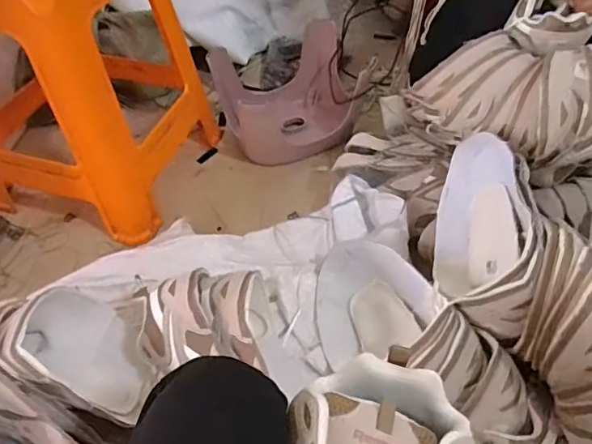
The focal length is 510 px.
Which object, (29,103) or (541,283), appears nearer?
(541,283)

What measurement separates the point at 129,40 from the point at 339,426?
1.103 metres

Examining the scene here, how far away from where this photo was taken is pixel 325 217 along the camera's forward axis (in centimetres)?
93.2

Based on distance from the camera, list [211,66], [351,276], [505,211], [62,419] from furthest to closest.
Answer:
[211,66]
[351,276]
[505,211]
[62,419]

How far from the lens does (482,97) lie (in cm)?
73.1

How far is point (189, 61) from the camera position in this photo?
101.7 cm

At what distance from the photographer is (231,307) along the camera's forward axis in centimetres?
61.5

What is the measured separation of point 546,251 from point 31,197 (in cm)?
94.3

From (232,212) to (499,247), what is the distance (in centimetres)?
59.0

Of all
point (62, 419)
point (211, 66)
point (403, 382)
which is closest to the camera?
point (403, 382)

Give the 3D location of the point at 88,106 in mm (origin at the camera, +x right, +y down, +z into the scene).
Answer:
(-330, -184, 811)

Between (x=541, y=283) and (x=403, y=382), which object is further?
(x=541, y=283)

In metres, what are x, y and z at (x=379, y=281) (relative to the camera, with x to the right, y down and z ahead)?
(0.128, 0.091, 0.781)

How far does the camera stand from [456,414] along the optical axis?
0.383 m

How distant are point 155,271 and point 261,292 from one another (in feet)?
0.564

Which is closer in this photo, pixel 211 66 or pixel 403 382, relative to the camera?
pixel 403 382

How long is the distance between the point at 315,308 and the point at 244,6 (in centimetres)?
86.6

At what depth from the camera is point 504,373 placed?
24.36 inches

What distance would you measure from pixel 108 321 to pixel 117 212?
280 millimetres

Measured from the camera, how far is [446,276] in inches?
29.77

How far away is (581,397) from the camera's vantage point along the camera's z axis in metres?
0.538

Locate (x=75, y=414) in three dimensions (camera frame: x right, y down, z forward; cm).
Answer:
(-24.4, 21.3, 56.4)

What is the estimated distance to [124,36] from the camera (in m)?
1.189
